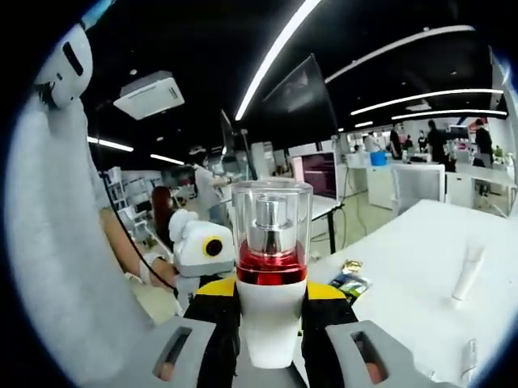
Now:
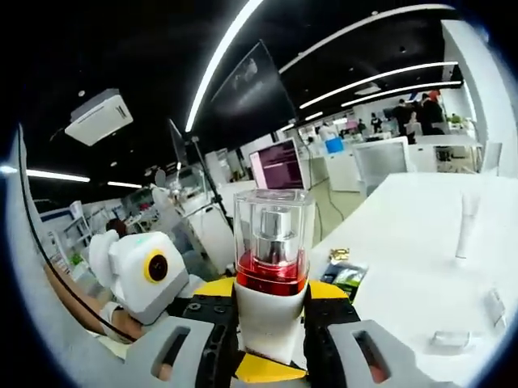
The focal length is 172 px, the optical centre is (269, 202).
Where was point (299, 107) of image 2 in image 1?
[350, 114]
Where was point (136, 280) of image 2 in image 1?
[191, 247]
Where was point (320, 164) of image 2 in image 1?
[361, 175]
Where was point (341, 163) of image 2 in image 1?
[381, 178]
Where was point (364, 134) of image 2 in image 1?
[410, 152]
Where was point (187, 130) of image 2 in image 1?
[237, 119]
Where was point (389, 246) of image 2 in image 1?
[397, 269]
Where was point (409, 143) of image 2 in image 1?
[449, 171]
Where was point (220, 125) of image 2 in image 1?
[269, 124]
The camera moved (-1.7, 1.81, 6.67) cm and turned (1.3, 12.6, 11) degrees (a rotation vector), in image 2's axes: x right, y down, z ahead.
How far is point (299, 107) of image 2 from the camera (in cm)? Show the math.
Match in image 1: (350, 114)
Lens distortion: too large to triangulate
Depth by eye ≈ 502.0 cm
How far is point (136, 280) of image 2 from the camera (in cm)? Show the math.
Match in image 1: (191, 247)
Lens distortion: too large to triangulate
Depth by eye ≈ 8.7 cm
